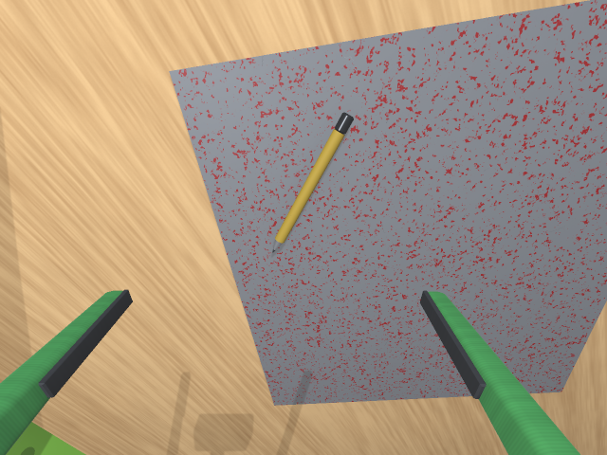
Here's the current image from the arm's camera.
Depth-wise, along the approach, the surface at (266, 85) lies in front of the fingers by eleven centimetres.
The off-center distance of the pen at (314, 177) from the gripper centerline is two centimetres to the right.
The side-to-side move that centers the gripper on the surface at (138, 126) is ten centimetres to the left.
